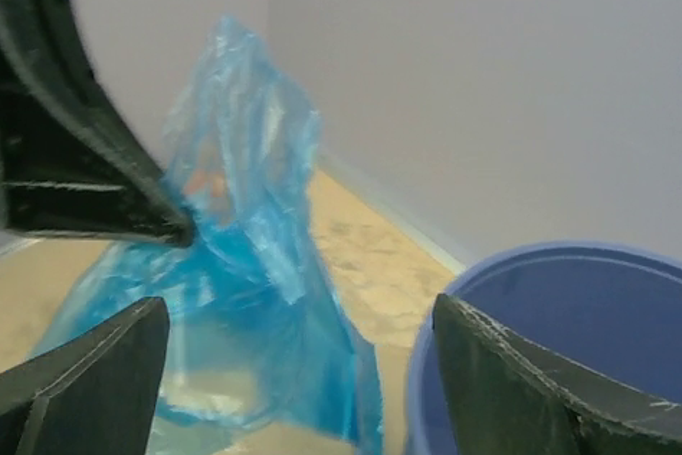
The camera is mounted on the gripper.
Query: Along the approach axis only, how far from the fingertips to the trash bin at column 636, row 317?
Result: About 122 millimetres along the axis.
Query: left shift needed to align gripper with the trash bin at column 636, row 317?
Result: No.
